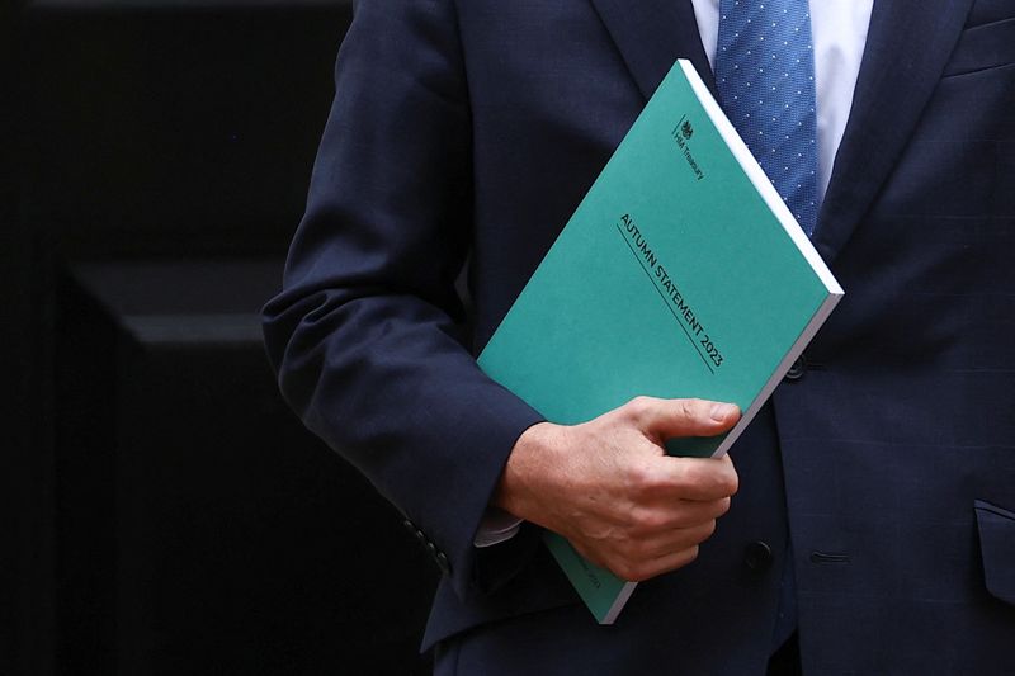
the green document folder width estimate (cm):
20
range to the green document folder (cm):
173
